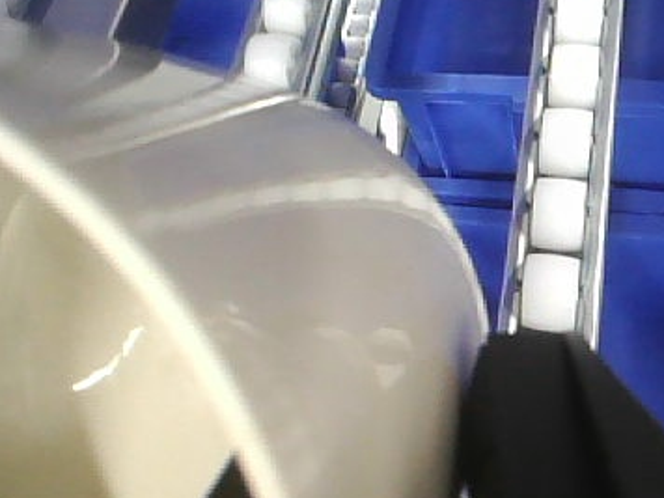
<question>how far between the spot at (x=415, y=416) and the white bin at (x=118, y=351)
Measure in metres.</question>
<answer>0.08</answer>
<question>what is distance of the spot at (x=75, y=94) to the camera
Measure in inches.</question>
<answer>3</answer>
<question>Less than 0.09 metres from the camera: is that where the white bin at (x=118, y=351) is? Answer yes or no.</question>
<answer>No</answer>
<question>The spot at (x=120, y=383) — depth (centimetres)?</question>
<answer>16</answer>
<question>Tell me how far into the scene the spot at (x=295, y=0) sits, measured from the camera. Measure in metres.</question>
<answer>0.47</answer>
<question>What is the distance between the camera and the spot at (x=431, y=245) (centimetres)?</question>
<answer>11</answer>
